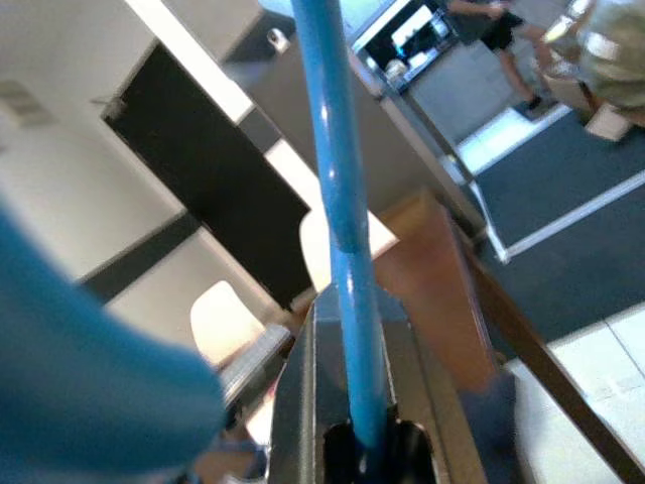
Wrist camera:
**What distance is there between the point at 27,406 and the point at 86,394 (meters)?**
Roughly 0.033 meters

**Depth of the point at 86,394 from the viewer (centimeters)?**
Roughly 6.5 centimeters

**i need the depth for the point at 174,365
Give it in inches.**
Roughly 3.3 inches

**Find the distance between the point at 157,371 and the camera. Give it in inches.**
Roughly 3.1 inches

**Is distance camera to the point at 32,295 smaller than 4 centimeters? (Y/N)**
N

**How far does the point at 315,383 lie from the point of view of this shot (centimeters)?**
Roughly 6.8 centimeters

